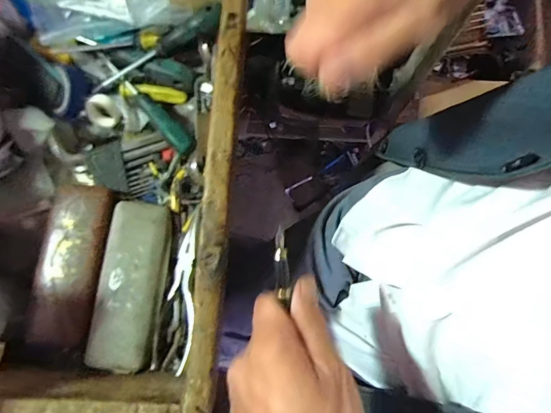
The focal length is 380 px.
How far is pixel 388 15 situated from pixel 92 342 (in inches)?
13.30

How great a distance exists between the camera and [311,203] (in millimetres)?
1020

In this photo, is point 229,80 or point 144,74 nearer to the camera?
point 229,80

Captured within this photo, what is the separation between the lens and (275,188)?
3.483 ft

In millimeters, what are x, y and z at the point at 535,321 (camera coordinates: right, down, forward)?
(157, 70, 226)

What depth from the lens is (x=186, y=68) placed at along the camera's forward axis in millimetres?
392

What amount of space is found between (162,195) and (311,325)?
0.230 m

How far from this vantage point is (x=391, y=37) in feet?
0.637

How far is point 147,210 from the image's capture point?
0.370 metres

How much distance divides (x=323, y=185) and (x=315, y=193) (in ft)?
0.109

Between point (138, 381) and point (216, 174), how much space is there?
19.3 centimetres

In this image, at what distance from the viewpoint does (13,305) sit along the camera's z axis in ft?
1.089

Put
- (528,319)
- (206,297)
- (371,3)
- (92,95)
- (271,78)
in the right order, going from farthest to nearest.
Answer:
(271,78)
(92,95)
(206,297)
(528,319)
(371,3)

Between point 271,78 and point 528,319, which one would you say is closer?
point 528,319

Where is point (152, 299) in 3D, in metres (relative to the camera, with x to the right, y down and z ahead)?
(-0.113, 0.086, 0.351)

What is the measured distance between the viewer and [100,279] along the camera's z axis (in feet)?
1.141

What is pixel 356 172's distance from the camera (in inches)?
40.67

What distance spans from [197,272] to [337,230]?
0.168 m

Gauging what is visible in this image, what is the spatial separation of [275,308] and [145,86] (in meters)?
0.283

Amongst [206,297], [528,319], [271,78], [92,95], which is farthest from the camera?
[271,78]

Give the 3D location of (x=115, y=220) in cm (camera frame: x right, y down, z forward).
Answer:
(-15.1, 1.3, 35.8)

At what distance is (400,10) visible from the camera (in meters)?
0.186

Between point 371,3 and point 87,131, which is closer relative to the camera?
point 371,3
